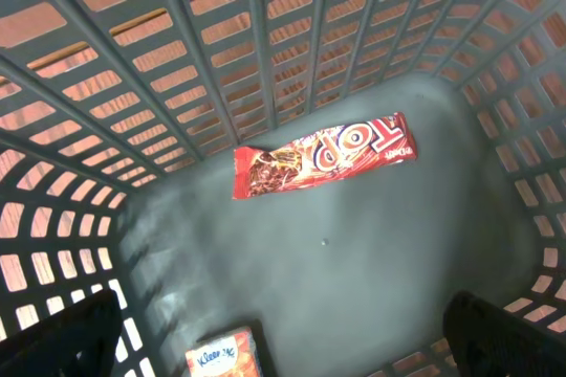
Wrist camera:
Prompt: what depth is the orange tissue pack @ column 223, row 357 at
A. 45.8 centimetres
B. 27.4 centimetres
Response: B

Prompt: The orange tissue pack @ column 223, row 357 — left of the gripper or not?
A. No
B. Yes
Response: B

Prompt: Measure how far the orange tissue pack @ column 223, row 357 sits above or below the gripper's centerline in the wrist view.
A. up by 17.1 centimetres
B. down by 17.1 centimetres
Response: B

